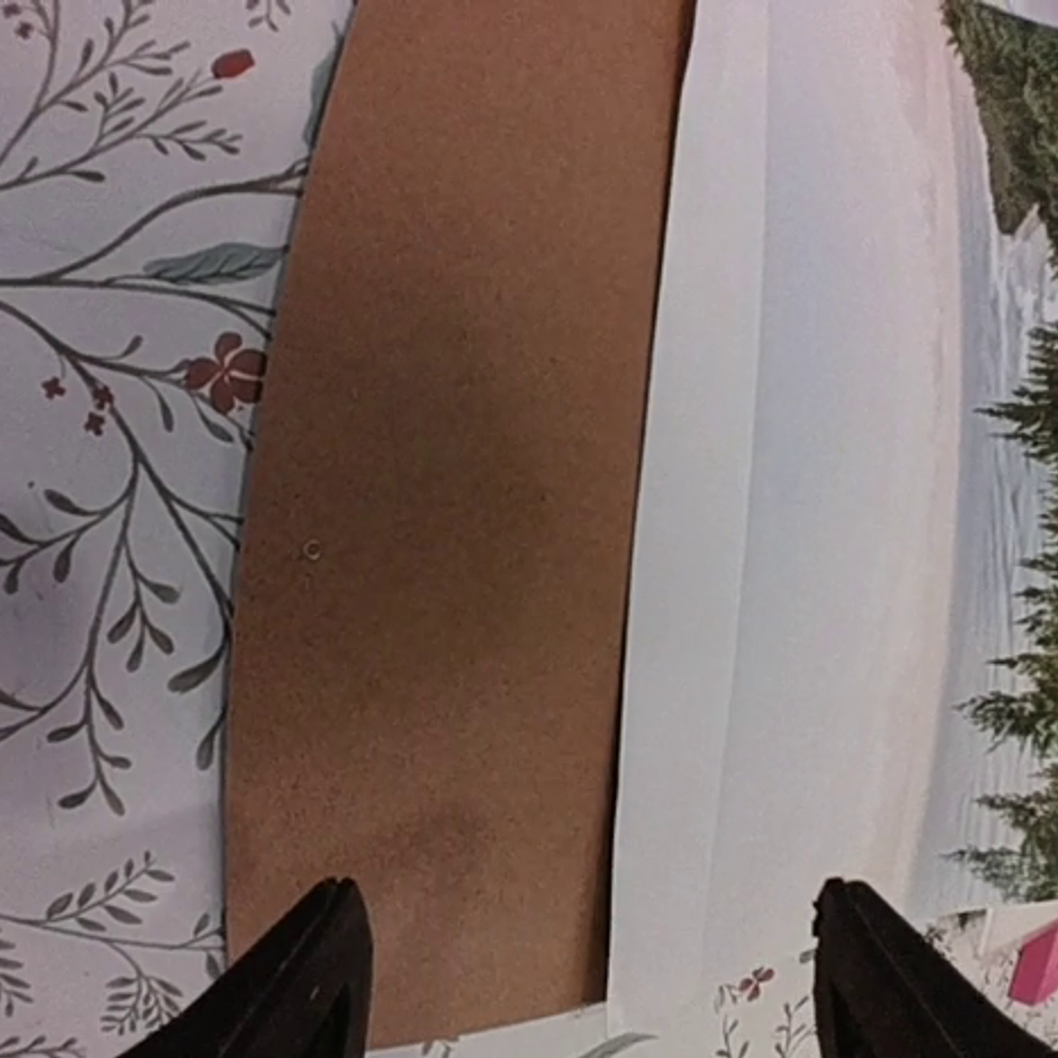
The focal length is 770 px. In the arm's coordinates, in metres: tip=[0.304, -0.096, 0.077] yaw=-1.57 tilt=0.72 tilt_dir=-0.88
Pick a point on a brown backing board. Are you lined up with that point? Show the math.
Brown backing board: pixel (442, 504)
Spot straight below the gripper: (399, 779)
Offset right in the picture ~ 0.011 m
Offset up in the picture ~ 0.058 m
Picture right, in the arm's axes = (cos(yaw), sin(yaw)) = (cos(-1.57), sin(-1.57)) = (0.001, -1.000)
Picture up, in the arm's axes = (-sin(yaw), cos(yaw)) = (1.000, 0.001)
Move = offset right * picture right + offset up * picture up = 0.011 * (0.001, -1.000) + 0.058 * (1.000, 0.001) = (0.058, -0.011) m
Goal = tip + move = (0.304, -0.096) + (0.058, -0.011) = (0.362, -0.107) m
Distance to move = sqrt(0.058**2 + (-0.011)**2) = 0.059 m
Lined up (within 0.02 m)? 0.059 >= 0.02, so no
